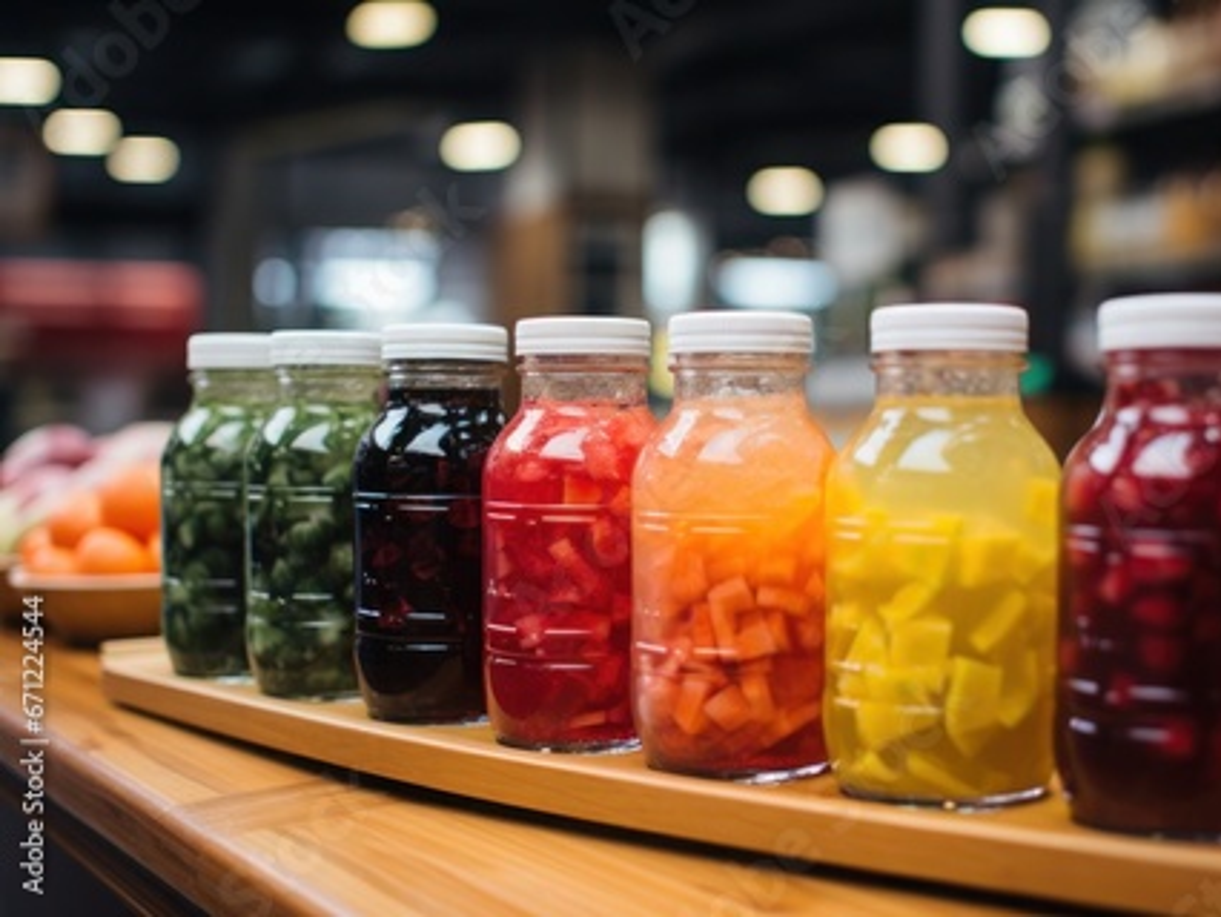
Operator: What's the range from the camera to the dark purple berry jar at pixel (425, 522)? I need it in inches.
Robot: 31.8 in
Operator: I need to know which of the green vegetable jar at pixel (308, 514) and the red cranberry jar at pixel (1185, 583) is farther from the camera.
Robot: the green vegetable jar
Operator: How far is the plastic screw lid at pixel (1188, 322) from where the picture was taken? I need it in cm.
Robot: 63.8 cm
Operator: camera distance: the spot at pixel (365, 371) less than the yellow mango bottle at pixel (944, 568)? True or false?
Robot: false
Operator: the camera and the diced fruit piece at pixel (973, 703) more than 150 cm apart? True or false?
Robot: false
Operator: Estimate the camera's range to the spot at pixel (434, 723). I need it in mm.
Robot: 821 mm
